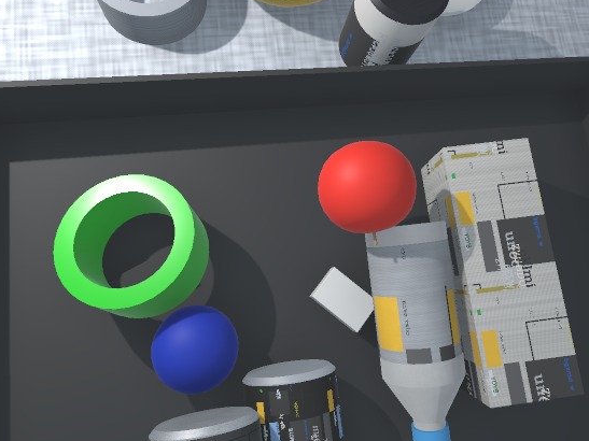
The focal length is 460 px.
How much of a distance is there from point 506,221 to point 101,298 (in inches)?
12.53

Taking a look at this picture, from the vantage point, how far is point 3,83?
13.69 inches

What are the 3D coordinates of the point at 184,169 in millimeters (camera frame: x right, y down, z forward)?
(-100, -48, 426)

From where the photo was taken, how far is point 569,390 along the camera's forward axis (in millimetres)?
352

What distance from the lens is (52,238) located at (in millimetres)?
404

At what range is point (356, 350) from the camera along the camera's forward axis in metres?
0.418

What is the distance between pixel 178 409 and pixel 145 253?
0.134m

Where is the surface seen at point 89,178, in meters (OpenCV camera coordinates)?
(-0.181, -0.038, 0.415)

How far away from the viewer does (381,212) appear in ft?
1.056

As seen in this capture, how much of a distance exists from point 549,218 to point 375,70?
243 millimetres

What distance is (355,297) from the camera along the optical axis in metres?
0.407

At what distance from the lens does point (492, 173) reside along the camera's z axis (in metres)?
0.376

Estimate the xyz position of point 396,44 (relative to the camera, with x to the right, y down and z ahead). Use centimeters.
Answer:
(9.0, -15.4, 39.1)

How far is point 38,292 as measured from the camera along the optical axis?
1.299 feet

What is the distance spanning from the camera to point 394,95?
1.453 feet
